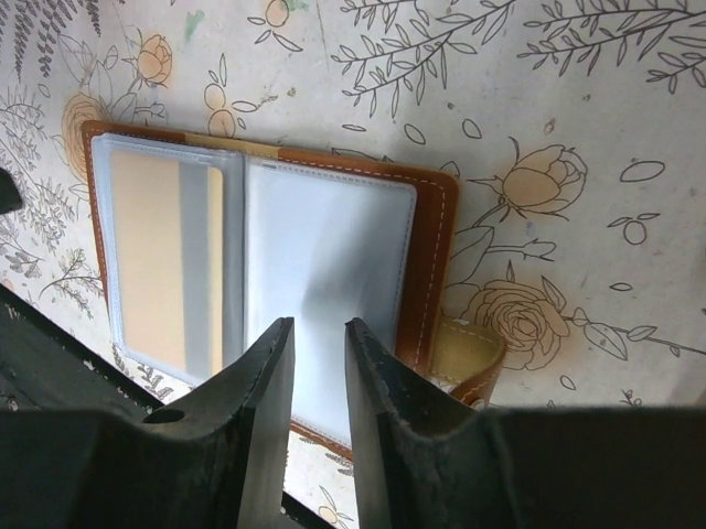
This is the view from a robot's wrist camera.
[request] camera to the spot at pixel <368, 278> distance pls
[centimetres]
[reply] The camera is 14.4 centimetres from the spot at pixel <368, 278>.
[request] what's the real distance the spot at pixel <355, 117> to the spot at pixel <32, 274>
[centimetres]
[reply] I get 22.3 centimetres.
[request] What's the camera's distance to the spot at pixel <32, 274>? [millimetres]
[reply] 258 millimetres.
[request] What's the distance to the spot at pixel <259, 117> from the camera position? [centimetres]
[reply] I'd say 15.6 centimetres.
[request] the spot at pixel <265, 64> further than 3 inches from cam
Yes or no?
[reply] Yes.
